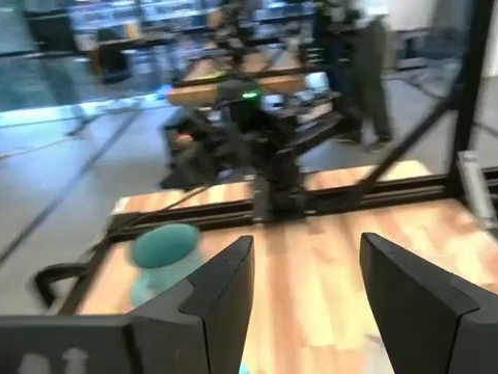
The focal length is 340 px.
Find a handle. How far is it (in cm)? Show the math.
Pixel: (60, 271)
Opposite edges: (39, 294), (72, 263)
Apparent size = sqrt((72 - 39)^2 + (294 - 263)^2) = 45 px
Actual size: about 8.3 cm
Depth = focal length * actual size / apparent size = 340 * 8.3 / 45 = 62.7 cm
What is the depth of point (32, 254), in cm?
210.9
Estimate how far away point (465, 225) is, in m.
0.628
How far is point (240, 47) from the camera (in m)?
1.855
